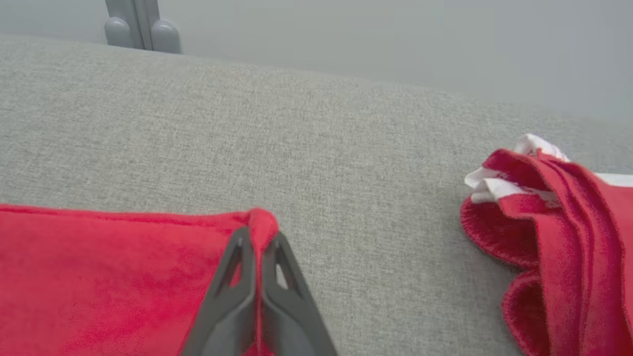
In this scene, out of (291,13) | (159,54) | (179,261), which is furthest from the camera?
(291,13)

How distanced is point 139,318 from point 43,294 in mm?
39

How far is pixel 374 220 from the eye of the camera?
0.194 meters

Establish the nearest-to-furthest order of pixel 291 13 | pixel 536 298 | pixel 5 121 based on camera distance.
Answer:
pixel 536 298 → pixel 5 121 → pixel 291 13

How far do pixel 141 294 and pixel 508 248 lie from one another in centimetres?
15.7

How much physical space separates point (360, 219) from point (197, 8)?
0.459 m

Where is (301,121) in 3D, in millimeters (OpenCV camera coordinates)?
(-9, -34, 241)

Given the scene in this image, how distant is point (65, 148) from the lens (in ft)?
0.604

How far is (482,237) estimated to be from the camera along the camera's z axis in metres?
0.191

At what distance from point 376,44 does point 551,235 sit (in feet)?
1.553

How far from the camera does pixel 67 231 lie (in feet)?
0.443

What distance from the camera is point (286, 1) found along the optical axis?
1.714 feet

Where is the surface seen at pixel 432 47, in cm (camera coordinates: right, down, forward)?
(15.5, -17.7, 57.4)

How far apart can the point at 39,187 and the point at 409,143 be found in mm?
203

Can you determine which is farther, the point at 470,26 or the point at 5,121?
the point at 470,26

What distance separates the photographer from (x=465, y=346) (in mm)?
161

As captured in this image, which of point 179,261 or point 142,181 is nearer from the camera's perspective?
point 179,261

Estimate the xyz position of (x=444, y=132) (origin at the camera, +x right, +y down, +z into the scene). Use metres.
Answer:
(0.078, -0.027, 0.259)

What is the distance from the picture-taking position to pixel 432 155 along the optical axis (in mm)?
239

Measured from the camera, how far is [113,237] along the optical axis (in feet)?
0.446

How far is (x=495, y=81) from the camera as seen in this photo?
61.5cm

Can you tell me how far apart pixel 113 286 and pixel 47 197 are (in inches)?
2.60

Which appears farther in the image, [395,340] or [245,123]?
[245,123]
